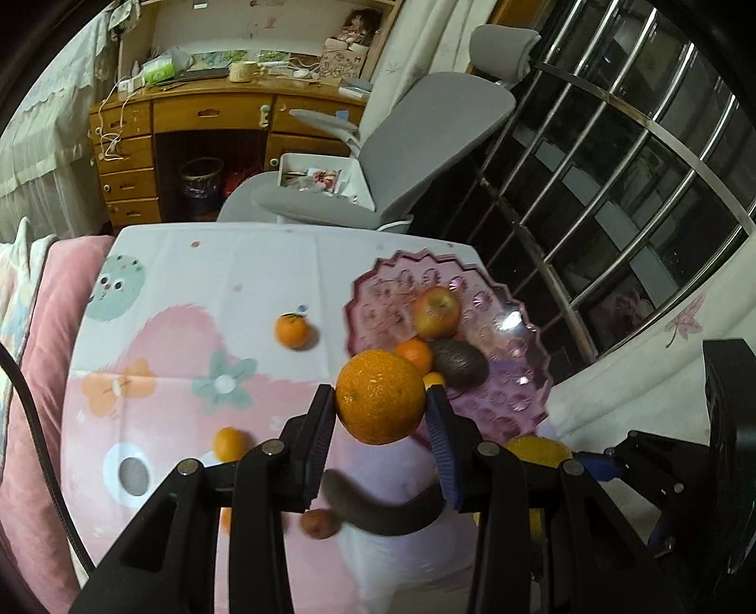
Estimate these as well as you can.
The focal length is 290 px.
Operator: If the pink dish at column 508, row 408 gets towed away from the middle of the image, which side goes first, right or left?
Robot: right
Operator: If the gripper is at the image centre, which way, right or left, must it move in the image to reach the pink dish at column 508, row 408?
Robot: right
